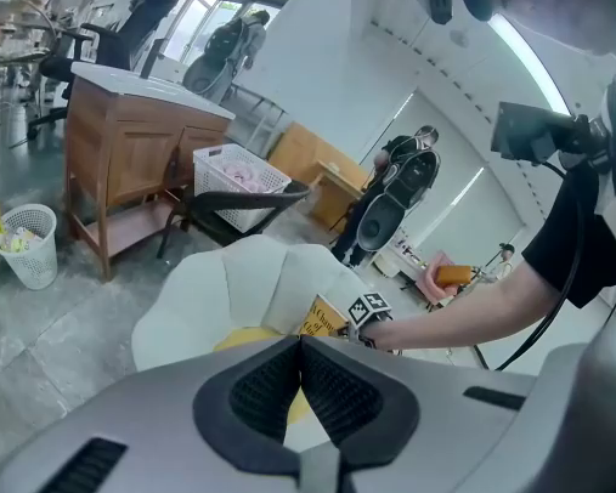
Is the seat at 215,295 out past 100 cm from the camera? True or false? false
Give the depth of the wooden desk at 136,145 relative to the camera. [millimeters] It's 447 mm away.
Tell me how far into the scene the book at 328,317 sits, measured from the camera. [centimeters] The book at 328,317 sits about 58.1 cm away.
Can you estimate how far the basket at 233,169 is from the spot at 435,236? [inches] My estimate is 153.0 in.
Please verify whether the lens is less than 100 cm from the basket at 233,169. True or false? true
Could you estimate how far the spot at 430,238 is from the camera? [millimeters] 3378 mm or so.
